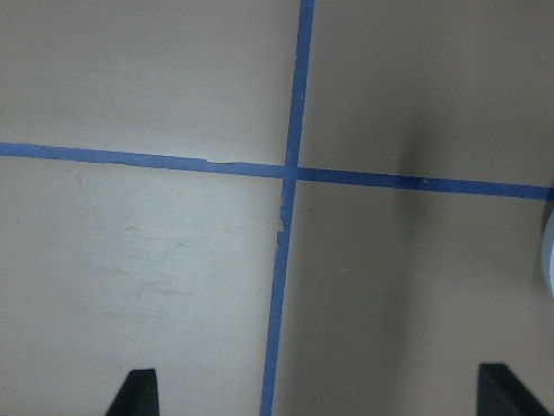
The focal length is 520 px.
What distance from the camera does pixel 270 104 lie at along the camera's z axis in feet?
1.264

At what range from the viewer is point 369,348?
0.430 meters

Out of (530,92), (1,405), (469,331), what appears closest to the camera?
(530,92)

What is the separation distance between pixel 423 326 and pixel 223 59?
0.260 metres

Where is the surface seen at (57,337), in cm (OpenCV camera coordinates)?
(-18.2, 10.7, 43.7)

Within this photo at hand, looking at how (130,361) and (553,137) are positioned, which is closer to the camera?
(553,137)

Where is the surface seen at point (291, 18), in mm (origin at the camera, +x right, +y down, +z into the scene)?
(10, -135, 370)

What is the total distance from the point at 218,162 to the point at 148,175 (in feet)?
0.181

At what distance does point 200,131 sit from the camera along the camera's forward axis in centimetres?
39.2

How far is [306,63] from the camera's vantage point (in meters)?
0.378

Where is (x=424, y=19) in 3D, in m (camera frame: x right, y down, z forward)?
(0.104, -0.133, 0.368)

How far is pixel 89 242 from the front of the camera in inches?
16.35

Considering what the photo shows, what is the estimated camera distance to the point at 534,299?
415 mm

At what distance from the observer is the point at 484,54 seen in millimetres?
372

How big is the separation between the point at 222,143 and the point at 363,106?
0.356 ft

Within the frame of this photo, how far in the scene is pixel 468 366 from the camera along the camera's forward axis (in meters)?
0.431

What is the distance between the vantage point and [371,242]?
16.08 inches

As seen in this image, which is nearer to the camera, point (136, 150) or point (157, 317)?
point (136, 150)

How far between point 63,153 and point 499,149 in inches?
12.90

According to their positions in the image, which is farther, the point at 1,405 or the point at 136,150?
the point at 1,405

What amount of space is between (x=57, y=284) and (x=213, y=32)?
0.236 m

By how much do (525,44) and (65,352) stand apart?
1.412ft

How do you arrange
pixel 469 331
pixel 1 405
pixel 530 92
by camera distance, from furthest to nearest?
pixel 1 405, pixel 469 331, pixel 530 92
